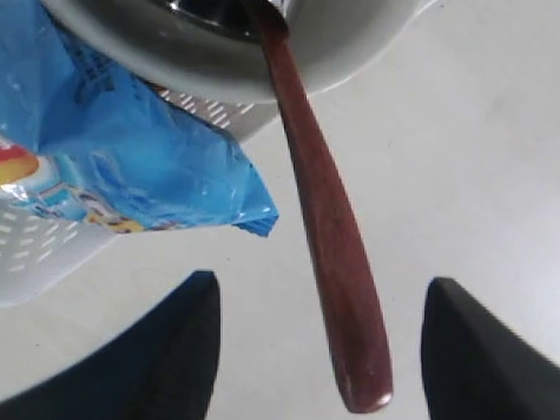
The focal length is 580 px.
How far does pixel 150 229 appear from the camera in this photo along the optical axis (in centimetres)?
16.6

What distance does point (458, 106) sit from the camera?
0.291 meters

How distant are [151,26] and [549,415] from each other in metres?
0.145

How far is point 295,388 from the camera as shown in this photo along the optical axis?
1.148ft

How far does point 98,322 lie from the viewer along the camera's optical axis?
303 mm

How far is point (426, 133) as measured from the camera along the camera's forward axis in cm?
29.4

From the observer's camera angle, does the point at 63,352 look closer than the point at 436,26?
No

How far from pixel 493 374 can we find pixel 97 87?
99mm

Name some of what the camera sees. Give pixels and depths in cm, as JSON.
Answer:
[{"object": "bowl", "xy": [347, 17], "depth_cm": 16.9}, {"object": "reddish spoon", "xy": [329, 241], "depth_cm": 14.1}]

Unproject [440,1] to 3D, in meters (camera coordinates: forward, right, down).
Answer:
(0.265, 0.075, -0.098)

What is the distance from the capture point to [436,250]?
0.329m

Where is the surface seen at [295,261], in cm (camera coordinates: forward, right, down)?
(31.2, 0.8, 2.7)

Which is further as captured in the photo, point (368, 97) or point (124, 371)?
point (368, 97)

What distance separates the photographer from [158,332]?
94 millimetres

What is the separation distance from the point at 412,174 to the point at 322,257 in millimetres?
175

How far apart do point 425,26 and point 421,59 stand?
0.052 ft

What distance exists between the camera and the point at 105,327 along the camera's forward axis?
0.305m

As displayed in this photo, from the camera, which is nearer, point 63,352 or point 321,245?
point 321,245
